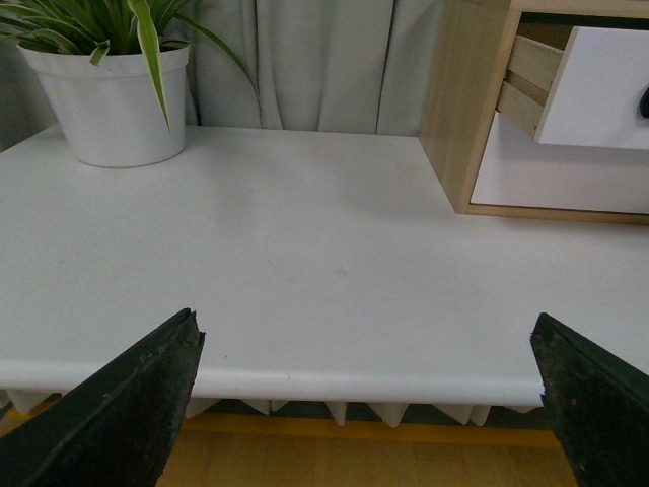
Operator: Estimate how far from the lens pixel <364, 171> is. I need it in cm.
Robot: 54.2 centimeters
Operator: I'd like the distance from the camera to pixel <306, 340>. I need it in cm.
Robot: 28.9 centimeters
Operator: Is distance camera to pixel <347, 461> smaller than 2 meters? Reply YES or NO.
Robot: YES
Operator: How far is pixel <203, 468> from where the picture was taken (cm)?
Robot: 94.8 centimeters
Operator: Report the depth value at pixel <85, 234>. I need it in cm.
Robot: 38.3 centimeters
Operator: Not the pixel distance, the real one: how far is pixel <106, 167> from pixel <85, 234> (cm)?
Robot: 15.6 centimeters
